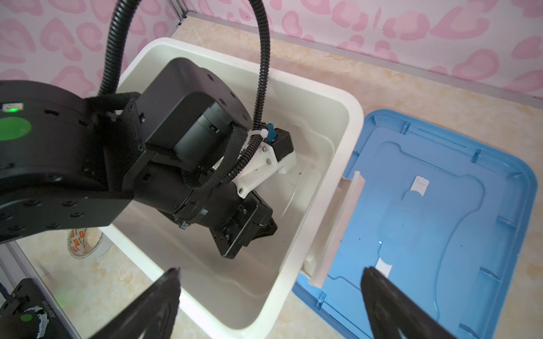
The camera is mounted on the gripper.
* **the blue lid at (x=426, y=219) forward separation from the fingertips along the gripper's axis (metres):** 0.160
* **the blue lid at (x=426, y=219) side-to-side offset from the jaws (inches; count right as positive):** +9.4
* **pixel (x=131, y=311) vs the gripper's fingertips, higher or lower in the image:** lower
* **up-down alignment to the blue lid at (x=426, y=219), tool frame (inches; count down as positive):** +4.1
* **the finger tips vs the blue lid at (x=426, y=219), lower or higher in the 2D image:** lower
